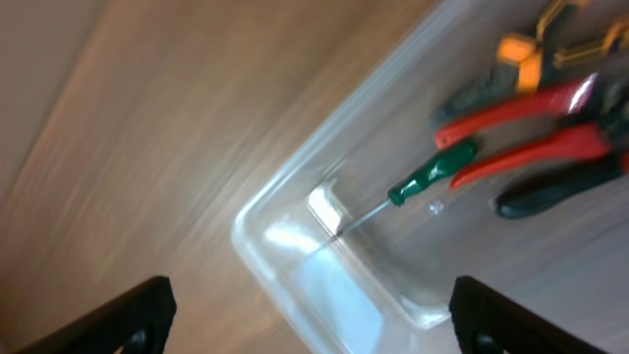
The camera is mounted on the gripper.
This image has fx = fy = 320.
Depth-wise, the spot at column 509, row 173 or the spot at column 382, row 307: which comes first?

the spot at column 509, row 173

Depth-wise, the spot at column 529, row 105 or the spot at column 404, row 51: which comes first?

the spot at column 529, row 105

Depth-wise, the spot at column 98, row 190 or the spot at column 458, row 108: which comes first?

the spot at column 458, row 108

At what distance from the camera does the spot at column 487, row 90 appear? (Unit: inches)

8.3 inches

